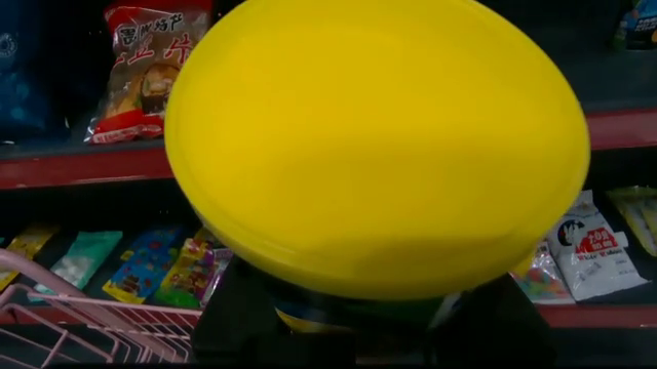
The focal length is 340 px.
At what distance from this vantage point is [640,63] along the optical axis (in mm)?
433

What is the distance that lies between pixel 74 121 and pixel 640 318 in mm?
1074

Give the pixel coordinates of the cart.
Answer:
[92, 328]

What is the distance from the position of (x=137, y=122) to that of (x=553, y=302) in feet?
2.51

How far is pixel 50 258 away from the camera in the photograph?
900mm

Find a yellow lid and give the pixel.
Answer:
(375,133)

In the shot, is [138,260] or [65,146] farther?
[138,260]

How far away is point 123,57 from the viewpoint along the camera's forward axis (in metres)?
0.50

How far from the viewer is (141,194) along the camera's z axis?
34.82 inches

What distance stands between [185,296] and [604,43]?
89.6cm

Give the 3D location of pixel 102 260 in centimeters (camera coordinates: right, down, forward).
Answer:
(-60.5, 18.7, 87.5)

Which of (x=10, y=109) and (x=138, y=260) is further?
(x=138, y=260)

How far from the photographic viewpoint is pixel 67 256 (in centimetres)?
88.8

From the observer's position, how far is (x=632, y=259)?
0.65 meters

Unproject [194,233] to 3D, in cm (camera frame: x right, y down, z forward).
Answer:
(-35.7, 11.3, 87.3)

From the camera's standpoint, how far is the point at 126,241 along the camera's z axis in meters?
0.91

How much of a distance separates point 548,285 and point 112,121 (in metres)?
0.79

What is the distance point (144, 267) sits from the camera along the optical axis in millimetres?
823
